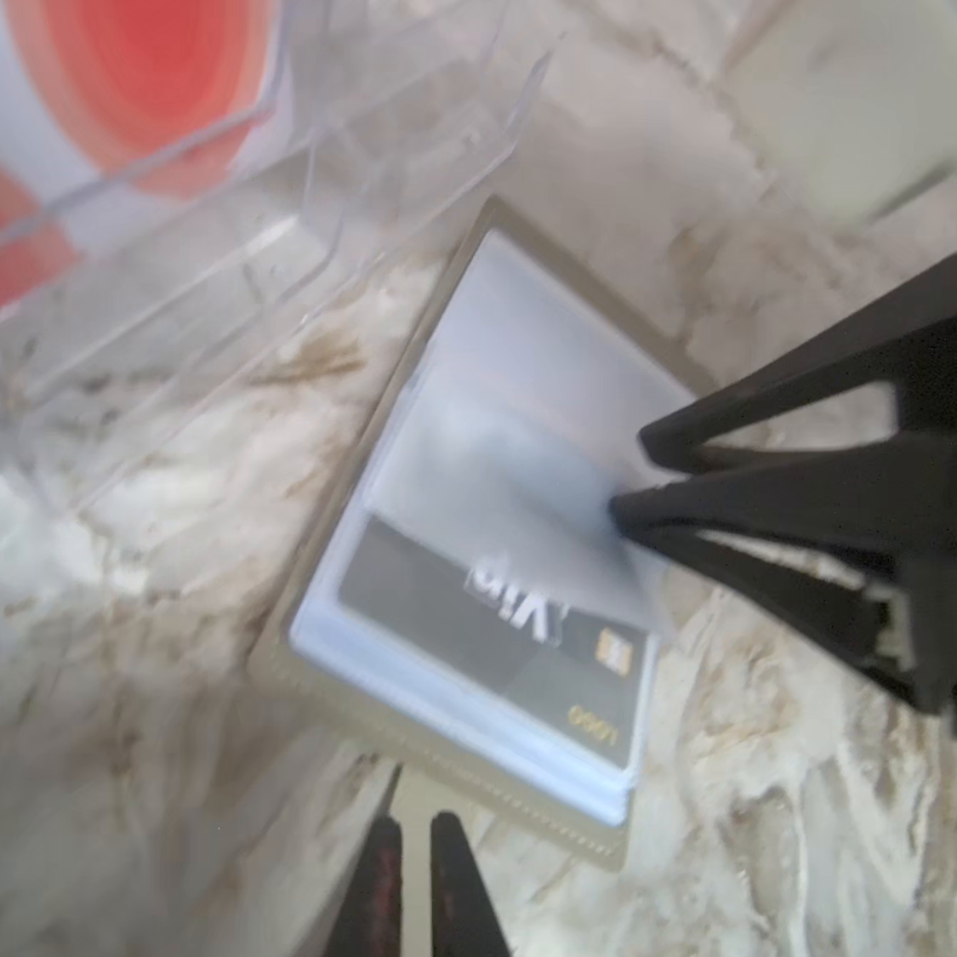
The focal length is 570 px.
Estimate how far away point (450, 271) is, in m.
0.175
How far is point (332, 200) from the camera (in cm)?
16.3
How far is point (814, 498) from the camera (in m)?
0.108
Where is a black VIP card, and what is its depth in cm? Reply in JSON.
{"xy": [492, 627], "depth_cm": 14.5}
